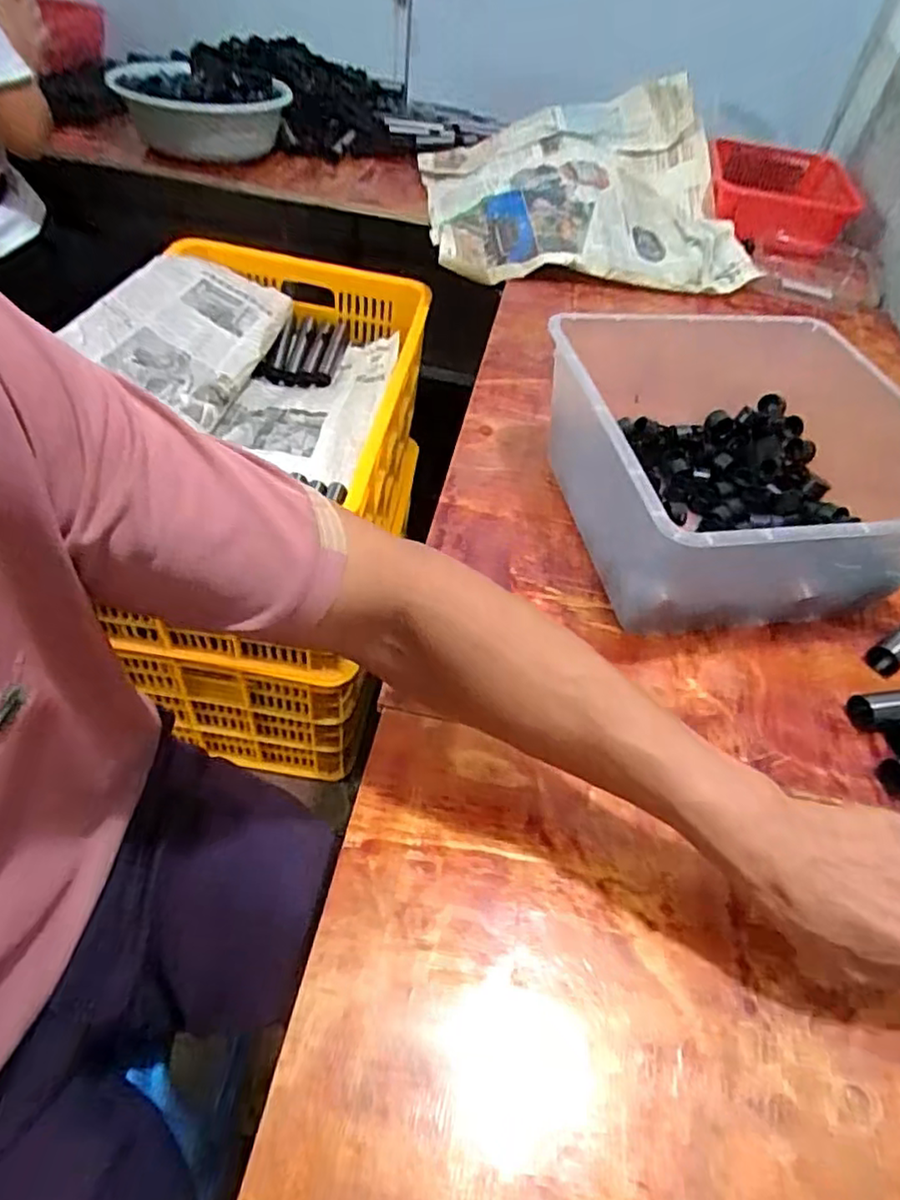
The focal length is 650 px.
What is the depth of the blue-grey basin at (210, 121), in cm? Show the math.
Endpoints: (106, 84), (283, 120)
Physical span ≈ 31.6 cm
Span in pixels = √((283 − 106)² + (120 − 84)²) = 181 px
Depth = focal length × physical span ÷ span in pixels = 650 × 31.6 ÷ 181 = 113.5 cm
